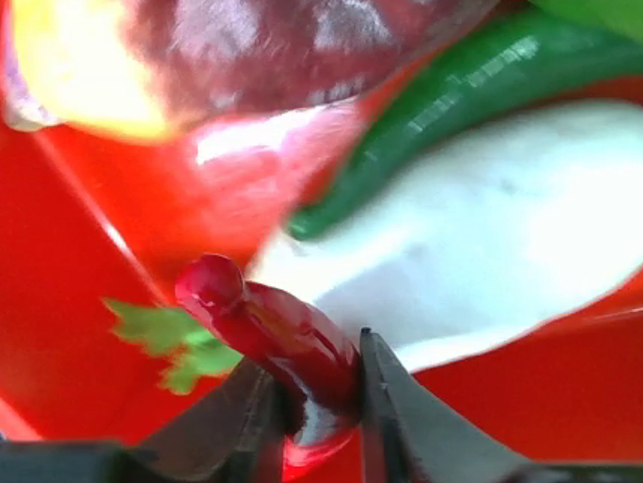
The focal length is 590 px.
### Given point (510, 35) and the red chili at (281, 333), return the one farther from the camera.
It would be point (510, 35).

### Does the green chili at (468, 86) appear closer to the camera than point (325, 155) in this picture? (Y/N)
Y.

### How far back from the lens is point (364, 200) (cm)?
Its depth is about 14.8 cm.

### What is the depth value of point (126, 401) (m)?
That's 0.222 m.

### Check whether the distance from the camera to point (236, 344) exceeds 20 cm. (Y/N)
N.

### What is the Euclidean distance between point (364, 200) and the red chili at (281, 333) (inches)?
2.1 in

